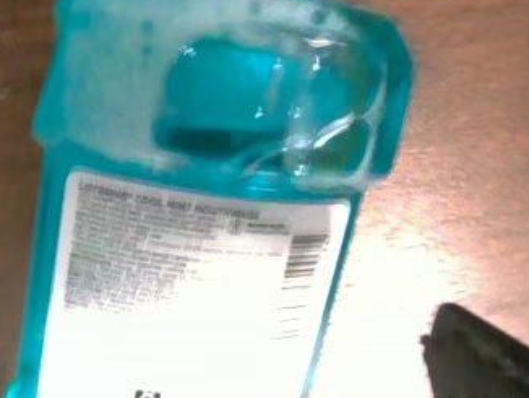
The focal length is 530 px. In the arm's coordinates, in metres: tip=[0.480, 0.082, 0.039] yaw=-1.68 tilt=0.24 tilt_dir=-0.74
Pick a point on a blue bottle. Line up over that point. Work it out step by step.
Blue bottle: at (221, 112)
Going straight down, the gripper lands at: (195, 316)
Error right in the picture ≈ 0.004 m
Error up in the picture ≈ 0.039 m
Picture right, in the arm's axes = (cos(yaw), sin(yaw)) = (cos(-1.68), sin(-1.68)) = (-0.109, -0.994)
Picture up, in the arm's axes = (-sin(yaw), cos(yaw)) = (0.994, -0.109)
Move = error right × picture right + error up × picture up = 0.004 × (-0.109, -0.994) + 0.039 × (0.994, -0.109) = (0.038, -0.008) m
Target = tip + move = (0.480, 0.082) + (0.038, -0.008) = (0.518, 0.074) m
Distance to move = √(0.038² + (-0.008)²) = 0.039 m
Lined up to begin with (within 0.02 m)? 0.039 ≥ 0.02, so no
